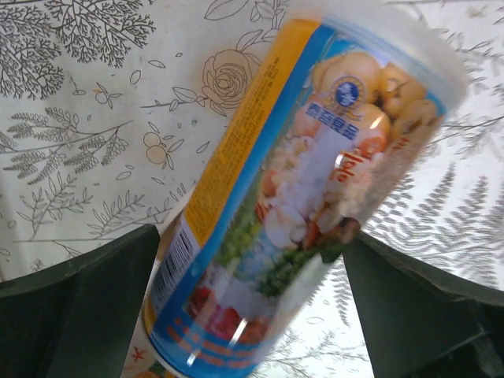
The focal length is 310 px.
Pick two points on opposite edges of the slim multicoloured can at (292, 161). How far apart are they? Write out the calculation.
Actual size ≈ 17.1 cm
Endpoints: (150, 345), (406, 15)
Size in pixels = sqrt((406 - 150)^2 + (345 - 15)^2) = 418 px
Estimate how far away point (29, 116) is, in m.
0.15
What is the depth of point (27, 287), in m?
0.07
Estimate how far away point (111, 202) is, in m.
0.17
